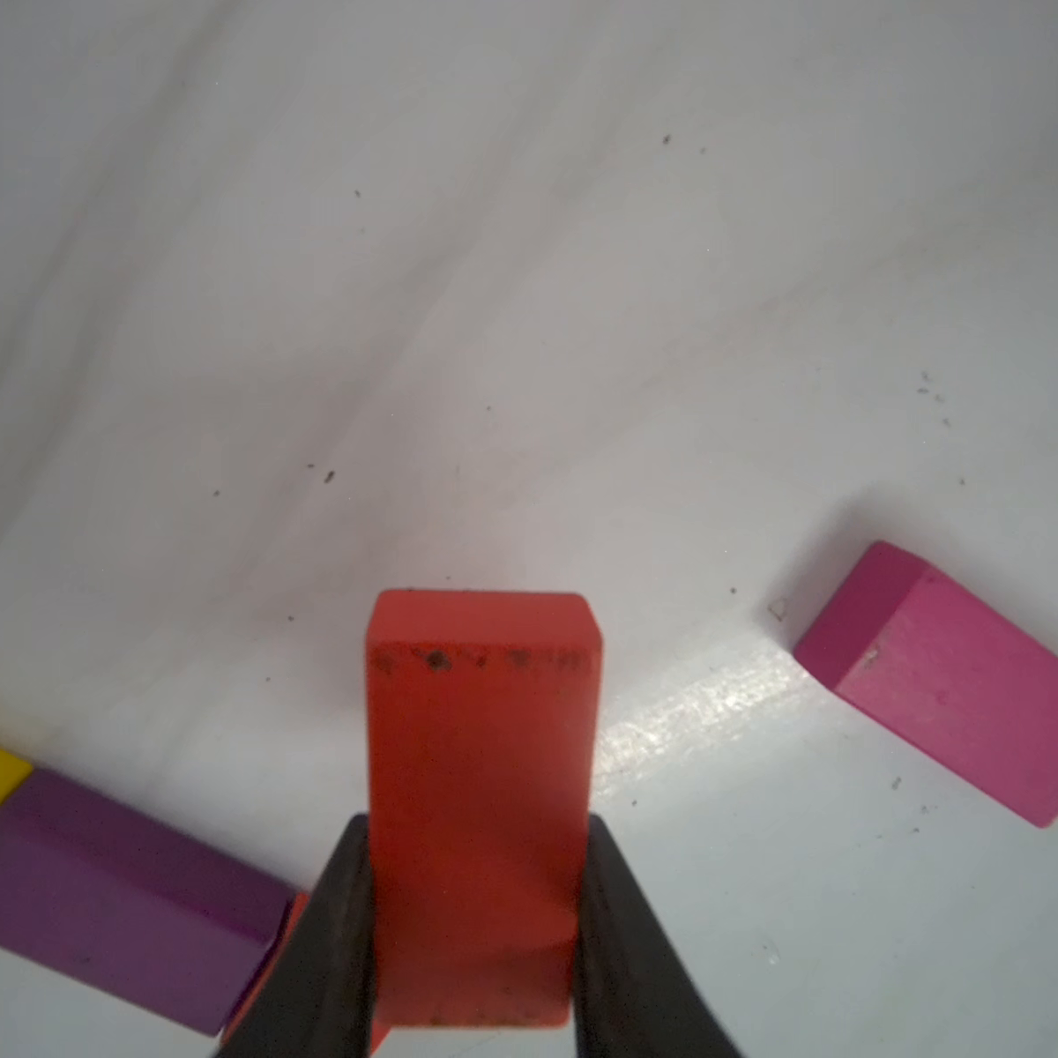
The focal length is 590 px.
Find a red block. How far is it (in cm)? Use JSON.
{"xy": [480, 663], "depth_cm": 7.0}
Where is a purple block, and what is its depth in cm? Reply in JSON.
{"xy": [92, 890], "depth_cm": 11.7}
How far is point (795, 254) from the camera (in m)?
0.107
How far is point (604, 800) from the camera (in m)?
0.133
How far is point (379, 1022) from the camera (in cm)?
8.3
